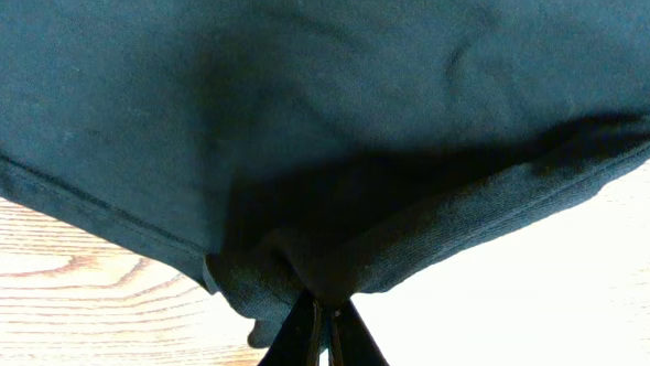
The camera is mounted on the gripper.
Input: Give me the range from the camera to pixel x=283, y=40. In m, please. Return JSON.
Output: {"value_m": 0.164}
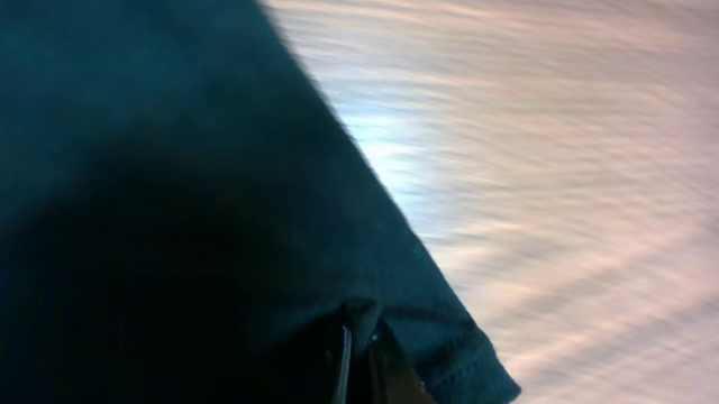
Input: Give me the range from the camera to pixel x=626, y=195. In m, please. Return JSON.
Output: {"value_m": 0.138}
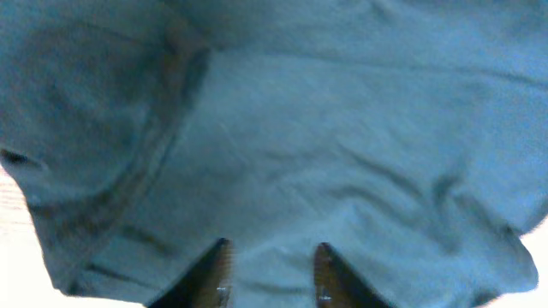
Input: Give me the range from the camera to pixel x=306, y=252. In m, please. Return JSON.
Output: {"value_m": 0.200}
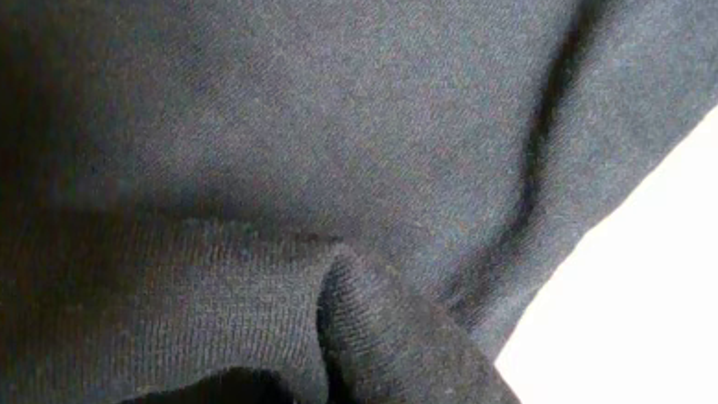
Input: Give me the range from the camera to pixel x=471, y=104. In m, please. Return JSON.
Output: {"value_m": 0.120}
